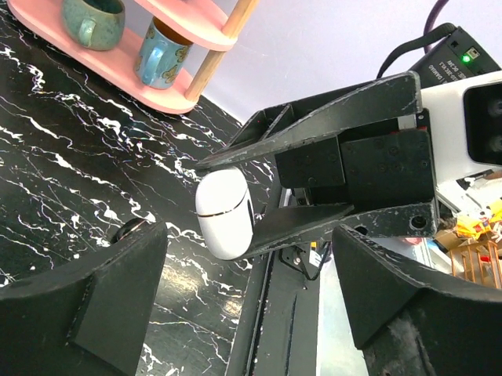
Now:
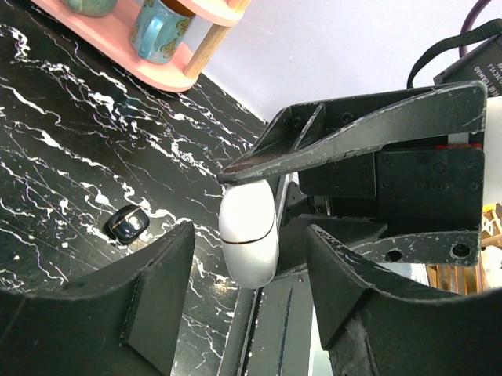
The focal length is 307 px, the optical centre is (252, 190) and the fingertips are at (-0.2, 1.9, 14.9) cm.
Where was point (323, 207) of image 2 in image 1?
[303, 199]
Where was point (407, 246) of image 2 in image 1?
[371, 222]
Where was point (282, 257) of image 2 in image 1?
[257, 235]
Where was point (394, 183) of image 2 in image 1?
[358, 169]
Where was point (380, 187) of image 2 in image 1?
[347, 174]
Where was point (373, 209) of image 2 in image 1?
[344, 195]
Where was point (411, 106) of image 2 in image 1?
[356, 97]
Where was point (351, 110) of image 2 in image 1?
[313, 106]
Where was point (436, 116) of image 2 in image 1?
[378, 103]
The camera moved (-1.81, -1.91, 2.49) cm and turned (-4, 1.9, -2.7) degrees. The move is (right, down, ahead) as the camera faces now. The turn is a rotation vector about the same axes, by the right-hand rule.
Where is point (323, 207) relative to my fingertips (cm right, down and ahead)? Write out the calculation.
Match in image 1: (303, 199)
Lens distortion: small
Without the rotation = (303, 199) rotated by (4, -1.9, 2.7) degrees = (293, 180)
Disparity in x = 293 − 323 = -30 px
Pixels from centre = 293 − 252 = 41 px
Depth = (focal length × move right − pixels from centre × move ahead) ÷ disparity = (307 × (-1.81) − 41 × 2.49) ÷ (-30) = (-555.67 − 102.09) ÷ (-30) = -657.76 ÷ (-30) = 21.9 cm
Right of the camera = (x − centre x) × depth ÷ focal length = (323 − 252) × 21.9 ÷ 307 = 5.1 cm
Down from the camera = (y − centre y) × depth ÷ focal length = (207 − 190) × 21.9 ÷ 307 = 1.2 cm
Offset = (right, down, depth) − fingertips = (5.1, 1.2, 21.9) − (-0.2, 1.9, 14.9) = (5.3, -0.7, 7.0) cm
If I closed now, would that point be between the fingertips? no
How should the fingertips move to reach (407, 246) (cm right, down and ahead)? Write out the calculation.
Match in image 1: (371, 222)
Lens distortion: small
Without the rotation = (371, 222) rotated by (4, -1.9, 2.7) degrees = (358, 205)
Disparity in x = 358 − 407 = -49 px
Pixels from centre = 358 − 252 = 106 px
Depth = (focal length × move right − pixels from centre × move ahead) ÷ disparity = (307 × (-1.81) − 106 × 2.49) ÷ (-49) = (-555.67 − 263.94) ÷ (-49) = -819.61 ÷ (-49) = 16.7 cm
Right of the camera = (x − centre x) × depth ÷ focal length = (407 − 252) × 16.7 ÷ 307 = 8.4 cm
Down from the camera = (y − centre y) × depth ÷ focal length = (246 − 190) × 16.7 ÷ 307 = 3.0 cm
Offset = (right, down, depth) − fingertips = (8.4, 3.0, 16.7) − (-0.2, 1.9, 14.9) = (8.6, 1.1, 1.8) cm
If I closed now, would that point be between the fingertips? no
